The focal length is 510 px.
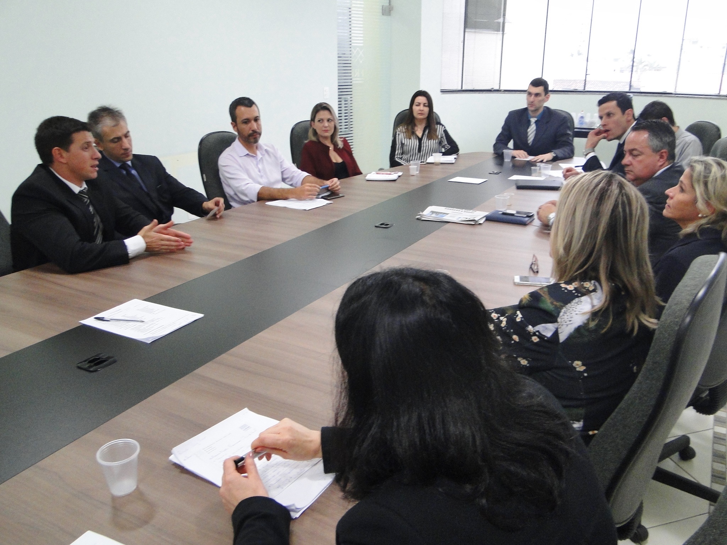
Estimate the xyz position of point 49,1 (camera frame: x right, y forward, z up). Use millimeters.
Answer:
(-1922, 3127, 1661)

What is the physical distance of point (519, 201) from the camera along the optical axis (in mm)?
3023

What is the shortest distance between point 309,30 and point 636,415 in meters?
5.00

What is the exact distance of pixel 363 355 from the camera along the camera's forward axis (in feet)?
2.21

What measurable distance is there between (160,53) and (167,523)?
12.4ft

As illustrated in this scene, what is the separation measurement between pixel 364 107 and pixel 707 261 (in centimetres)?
557

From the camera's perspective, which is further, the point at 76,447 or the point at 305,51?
the point at 305,51

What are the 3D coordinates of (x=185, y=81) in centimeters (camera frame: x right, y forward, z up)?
(-140, 400, 150)

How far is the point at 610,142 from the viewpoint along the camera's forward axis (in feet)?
19.4

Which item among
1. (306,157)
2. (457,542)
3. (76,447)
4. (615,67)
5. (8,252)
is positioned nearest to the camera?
(457,542)

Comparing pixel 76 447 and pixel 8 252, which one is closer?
pixel 76 447

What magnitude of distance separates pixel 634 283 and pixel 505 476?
743 millimetres

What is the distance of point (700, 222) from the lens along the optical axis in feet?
5.52

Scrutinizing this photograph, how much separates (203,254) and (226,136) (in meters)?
1.50

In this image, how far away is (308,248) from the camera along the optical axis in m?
2.28

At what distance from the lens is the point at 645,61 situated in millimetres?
5688

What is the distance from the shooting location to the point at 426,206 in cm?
294

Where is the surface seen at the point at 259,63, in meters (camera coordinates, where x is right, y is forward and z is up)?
(-0.94, 4.61, 1.89)

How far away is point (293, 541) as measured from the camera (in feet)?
2.74

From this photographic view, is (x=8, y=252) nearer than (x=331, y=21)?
Yes

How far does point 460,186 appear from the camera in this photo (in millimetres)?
3449

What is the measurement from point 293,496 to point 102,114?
101 inches

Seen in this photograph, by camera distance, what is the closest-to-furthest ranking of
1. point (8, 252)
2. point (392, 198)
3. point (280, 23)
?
1. point (8, 252)
2. point (392, 198)
3. point (280, 23)
